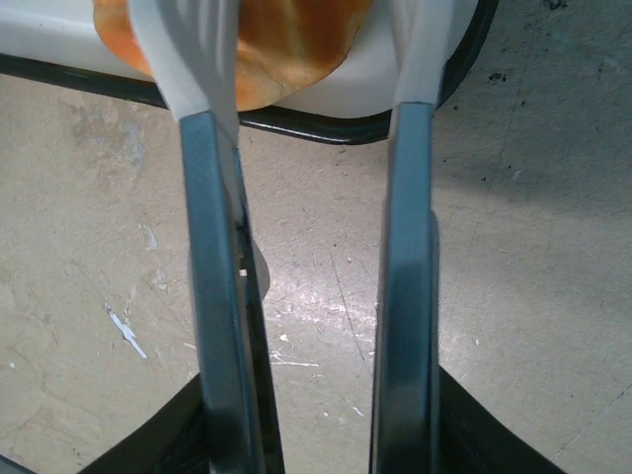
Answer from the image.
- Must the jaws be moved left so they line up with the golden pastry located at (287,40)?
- yes
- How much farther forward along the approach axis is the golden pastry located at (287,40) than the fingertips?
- approx. 5.9 centimetres
